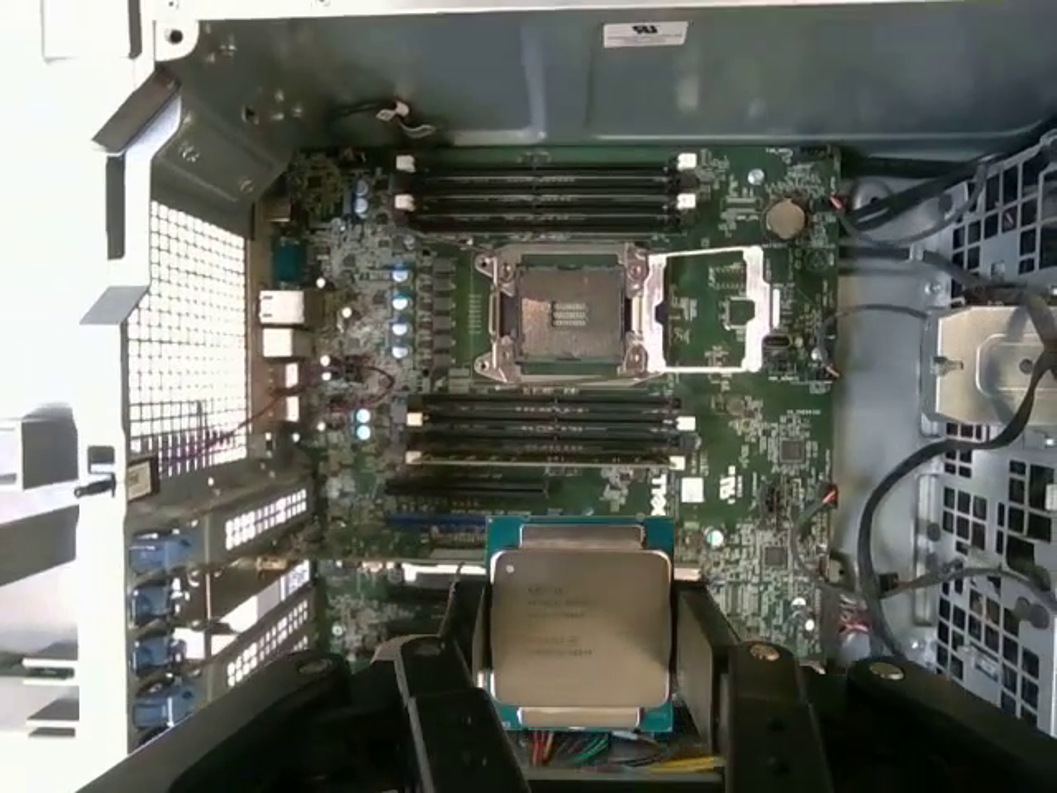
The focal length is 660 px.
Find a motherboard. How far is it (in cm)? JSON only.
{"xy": [567, 331], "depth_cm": 35.6}
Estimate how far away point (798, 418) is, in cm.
35.5
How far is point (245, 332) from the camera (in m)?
0.330
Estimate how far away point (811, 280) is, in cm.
35.1
